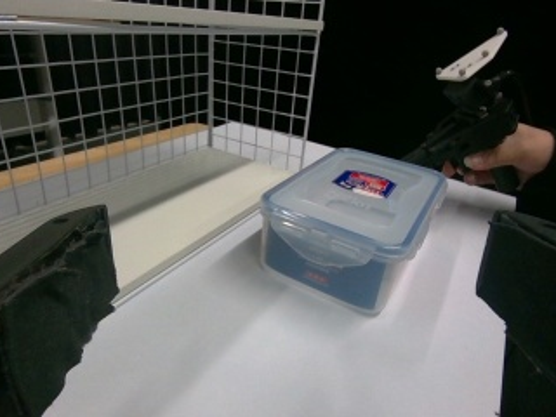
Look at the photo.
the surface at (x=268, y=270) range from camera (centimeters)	33.3
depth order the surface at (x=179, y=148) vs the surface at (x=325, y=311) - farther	surface at (x=179, y=148)
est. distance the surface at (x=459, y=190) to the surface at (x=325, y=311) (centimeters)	35.7
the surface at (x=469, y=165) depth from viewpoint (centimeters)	43.3
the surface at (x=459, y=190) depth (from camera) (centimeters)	55.3
